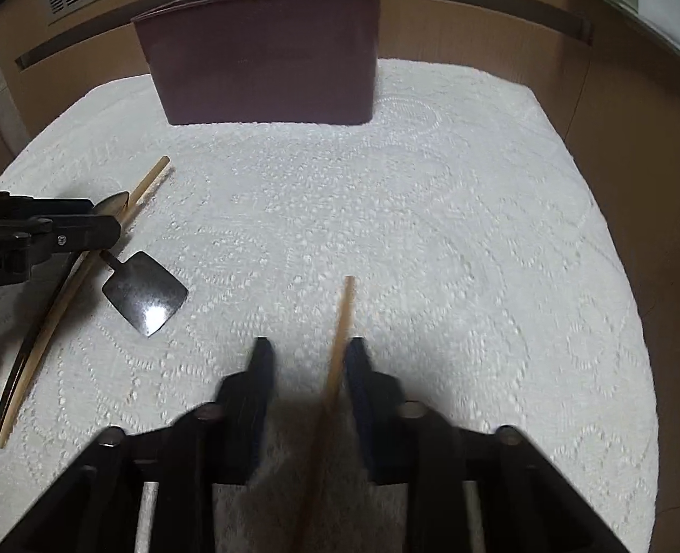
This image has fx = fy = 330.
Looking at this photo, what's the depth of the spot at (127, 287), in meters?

0.141 m

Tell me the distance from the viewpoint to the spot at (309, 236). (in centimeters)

16.2 cm

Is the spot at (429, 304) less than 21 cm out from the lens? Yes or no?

yes

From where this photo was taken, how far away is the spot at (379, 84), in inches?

10.5 in

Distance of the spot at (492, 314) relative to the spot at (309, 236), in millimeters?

95 mm

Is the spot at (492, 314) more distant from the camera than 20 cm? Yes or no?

no

